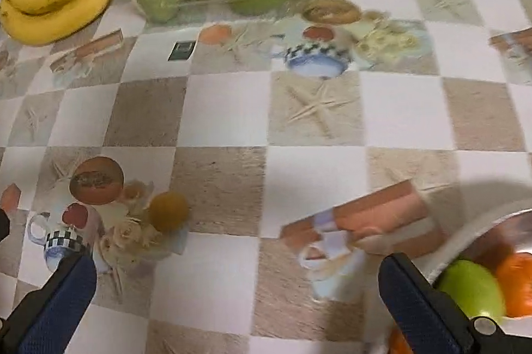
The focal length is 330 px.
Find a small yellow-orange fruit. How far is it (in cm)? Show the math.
Pixel: (169, 211)
Endpoints: (154, 229), (181, 195)
Size in pixels = sqrt((181 - 154)^2 + (229 - 195)^2) = 43 px
Physical size: about 3.0 cm
Distance from the camera = focal length * physical size / size in pixels = 330 * 3.0 / 43 = 23.0 cm
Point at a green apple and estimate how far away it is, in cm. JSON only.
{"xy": [474, 289], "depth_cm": 12.8}
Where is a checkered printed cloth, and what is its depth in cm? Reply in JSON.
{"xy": [237, 123], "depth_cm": 23.9}
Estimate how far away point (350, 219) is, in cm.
19.4
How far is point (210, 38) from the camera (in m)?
0.281
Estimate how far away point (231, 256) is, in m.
0.203
